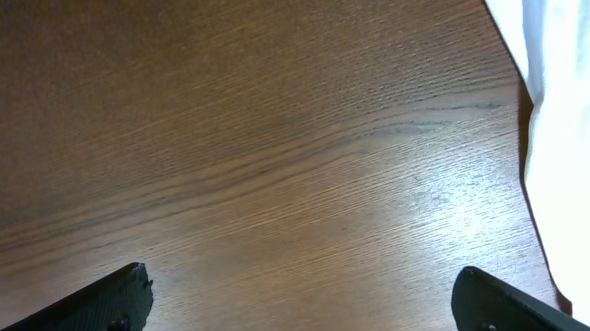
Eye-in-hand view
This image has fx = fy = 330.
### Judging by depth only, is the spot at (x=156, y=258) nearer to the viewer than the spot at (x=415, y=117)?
no

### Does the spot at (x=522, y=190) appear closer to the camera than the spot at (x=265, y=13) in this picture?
no

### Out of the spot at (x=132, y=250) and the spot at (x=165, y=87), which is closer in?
spot at (x=165, y=87)

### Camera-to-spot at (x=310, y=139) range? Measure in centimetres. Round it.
22

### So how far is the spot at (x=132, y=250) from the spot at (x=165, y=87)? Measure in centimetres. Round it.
13

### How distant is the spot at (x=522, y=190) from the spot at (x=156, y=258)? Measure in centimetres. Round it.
28

